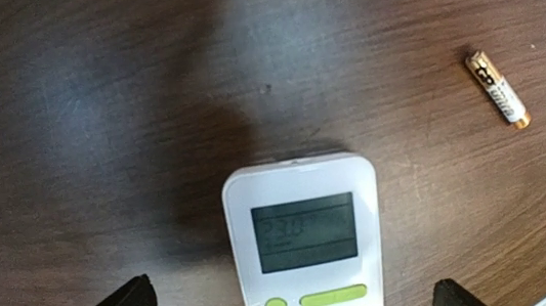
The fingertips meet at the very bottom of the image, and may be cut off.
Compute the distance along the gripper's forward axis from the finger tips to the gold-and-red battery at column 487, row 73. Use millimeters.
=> The forward offset of the gold-and-red battery at column 487, row 73 from the gripper's fingertips along the gripper's axis is 67 millimetres.
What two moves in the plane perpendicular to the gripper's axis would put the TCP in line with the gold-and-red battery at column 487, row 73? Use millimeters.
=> The sideways and vertical offset from the gripper's axis to the gold-and-red battery at column 487, row 73 is 84 millimetres to the right and 52 millimetres up.
